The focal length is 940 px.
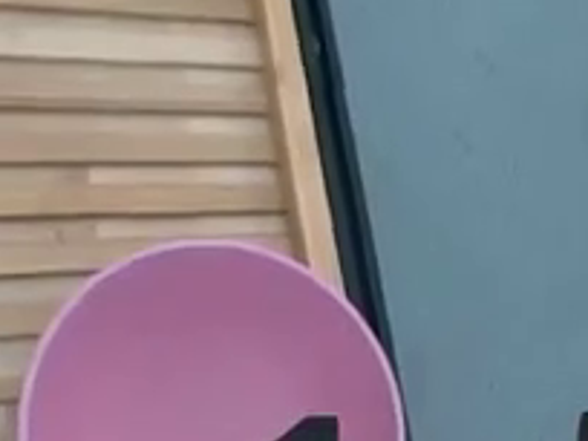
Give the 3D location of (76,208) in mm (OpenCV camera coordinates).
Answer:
(-98, -4, 434)

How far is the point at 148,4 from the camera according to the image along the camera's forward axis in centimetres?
48.9

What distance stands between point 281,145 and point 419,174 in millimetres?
1132

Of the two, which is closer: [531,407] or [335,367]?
[335,367]

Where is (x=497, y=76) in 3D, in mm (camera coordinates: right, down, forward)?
(379, -264, 1726)

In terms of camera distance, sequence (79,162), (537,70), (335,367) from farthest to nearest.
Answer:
(537,70) → (79,162) → (335,367)

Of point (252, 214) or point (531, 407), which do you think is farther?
point (531, 407)

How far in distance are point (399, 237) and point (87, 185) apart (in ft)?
3.668

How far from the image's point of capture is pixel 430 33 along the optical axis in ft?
5.611

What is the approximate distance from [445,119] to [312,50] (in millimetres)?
1177

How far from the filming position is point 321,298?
383mm

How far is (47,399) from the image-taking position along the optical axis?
0.344 metres

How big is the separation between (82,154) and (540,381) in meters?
1.216

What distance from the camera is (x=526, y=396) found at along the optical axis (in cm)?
149.1

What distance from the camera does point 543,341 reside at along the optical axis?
1.541m

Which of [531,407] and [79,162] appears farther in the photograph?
[531,407]

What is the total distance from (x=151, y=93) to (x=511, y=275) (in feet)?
3.925

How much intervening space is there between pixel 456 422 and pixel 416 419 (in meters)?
0.071

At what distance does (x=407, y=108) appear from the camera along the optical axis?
5.347ft

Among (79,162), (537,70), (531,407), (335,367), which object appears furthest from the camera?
(537,70)

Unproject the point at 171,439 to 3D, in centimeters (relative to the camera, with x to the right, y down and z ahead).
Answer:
(-5.2, 9.5, 39.9)

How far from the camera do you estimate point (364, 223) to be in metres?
0.473

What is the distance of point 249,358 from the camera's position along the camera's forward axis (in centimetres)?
40.6
